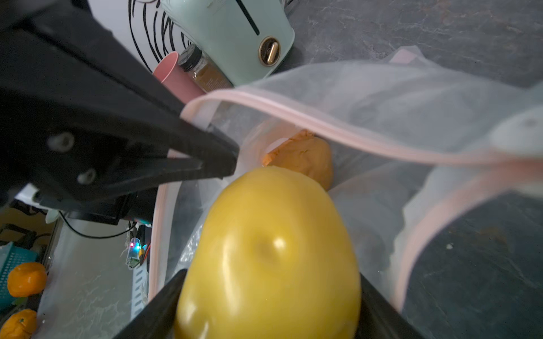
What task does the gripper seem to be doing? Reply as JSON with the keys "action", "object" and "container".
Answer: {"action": "moving into or out of", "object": "shiny yellow rounded item", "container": "translucent bag"}
Which is farther out, the point at column 180, row 273 or the spice jar at column 202, row 67?
Answer: the spice jar at column 202, row 67
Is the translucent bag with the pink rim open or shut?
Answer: Open
How far is the point at column 180, row 273 from the spice jar at column 202, row 67? Write numbers in words.
Answer: thirty-one centimetres
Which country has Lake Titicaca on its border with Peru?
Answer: Bolivia shares Lake Titicaca with Peru.
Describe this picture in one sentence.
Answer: A black gripper holds a shiny yellow rounded object at the mouth of a translucent pink-rimmed bag on a dark grey surface, with a pale green toaster-like appliance, a pink cup and a jar behind it and orange fruit-like items off to the left.
